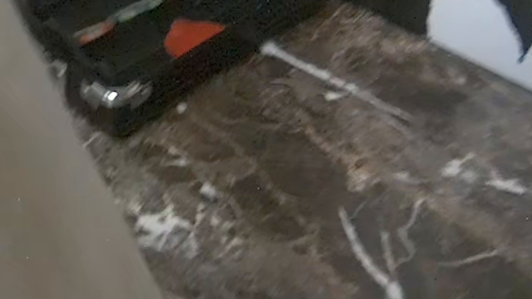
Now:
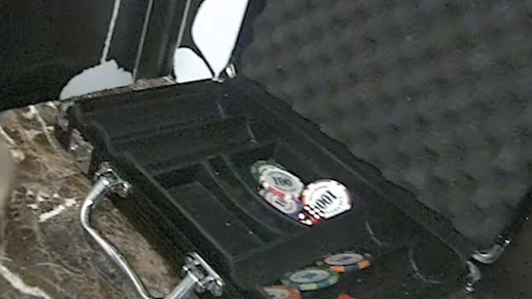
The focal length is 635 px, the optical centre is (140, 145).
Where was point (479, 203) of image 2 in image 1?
out of view
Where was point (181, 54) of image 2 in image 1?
out of view
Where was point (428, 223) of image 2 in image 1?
out of view
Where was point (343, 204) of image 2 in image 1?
out of view
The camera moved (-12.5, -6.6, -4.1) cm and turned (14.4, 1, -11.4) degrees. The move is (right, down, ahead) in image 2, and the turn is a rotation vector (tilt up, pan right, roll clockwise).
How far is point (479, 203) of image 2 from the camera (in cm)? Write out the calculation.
Match in image 1: out of view, so can't triangulate
Depth by eye ≈ 49.1 cm
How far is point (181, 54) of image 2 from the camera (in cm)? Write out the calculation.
Match in image 1: out of view, so can't triangulate
Depth by eye ≈ 74.4 cm
